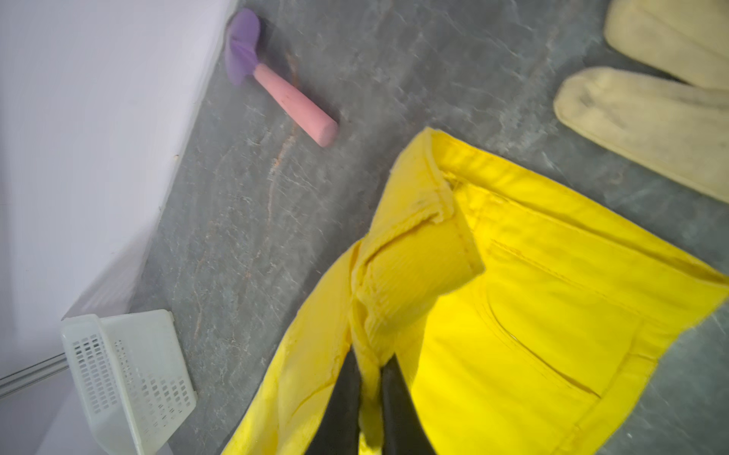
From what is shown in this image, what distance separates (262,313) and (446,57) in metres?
0.358

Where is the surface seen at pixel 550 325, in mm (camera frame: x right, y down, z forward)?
(129, 70, 180)

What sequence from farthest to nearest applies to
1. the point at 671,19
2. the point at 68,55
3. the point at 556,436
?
the point at 68,55, the point at 556,436, the point at 671,19

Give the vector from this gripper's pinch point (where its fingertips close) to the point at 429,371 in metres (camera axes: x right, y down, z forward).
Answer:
(0.056, 0.077, 0.133)

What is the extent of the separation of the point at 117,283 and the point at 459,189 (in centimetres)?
75.1

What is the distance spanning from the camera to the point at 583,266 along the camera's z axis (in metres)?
0.167

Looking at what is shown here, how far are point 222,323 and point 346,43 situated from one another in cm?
42.0

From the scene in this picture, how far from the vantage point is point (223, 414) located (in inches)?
18.47

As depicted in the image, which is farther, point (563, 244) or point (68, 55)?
point (68, 55)

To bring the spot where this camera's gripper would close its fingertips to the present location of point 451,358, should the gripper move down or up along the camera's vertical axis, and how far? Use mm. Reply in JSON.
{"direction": "down", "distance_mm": 60}

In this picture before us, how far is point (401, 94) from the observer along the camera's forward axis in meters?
0.214

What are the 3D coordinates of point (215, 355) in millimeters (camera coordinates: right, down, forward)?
(-268, 225, 448)

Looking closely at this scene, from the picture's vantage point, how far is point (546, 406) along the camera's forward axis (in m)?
0.187

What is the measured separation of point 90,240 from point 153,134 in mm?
243

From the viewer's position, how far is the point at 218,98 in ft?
1.088

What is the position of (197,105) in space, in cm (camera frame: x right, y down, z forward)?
(-24.0, -15.0, 36.0)

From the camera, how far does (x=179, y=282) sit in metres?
0.471

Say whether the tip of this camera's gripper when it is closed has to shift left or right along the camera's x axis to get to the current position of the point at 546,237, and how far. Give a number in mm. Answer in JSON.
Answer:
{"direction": "right", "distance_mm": 123}

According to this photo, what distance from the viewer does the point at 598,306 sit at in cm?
16.6

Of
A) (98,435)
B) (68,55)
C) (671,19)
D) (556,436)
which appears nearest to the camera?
(671,19)

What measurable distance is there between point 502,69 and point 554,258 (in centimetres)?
12.6

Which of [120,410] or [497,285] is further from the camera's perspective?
[120,410]

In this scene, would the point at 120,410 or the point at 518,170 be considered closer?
the point at 518,170

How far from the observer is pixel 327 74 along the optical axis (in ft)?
0.805

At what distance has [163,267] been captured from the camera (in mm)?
496

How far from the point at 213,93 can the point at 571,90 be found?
0.381m

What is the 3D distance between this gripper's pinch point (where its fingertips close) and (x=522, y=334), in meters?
0.153
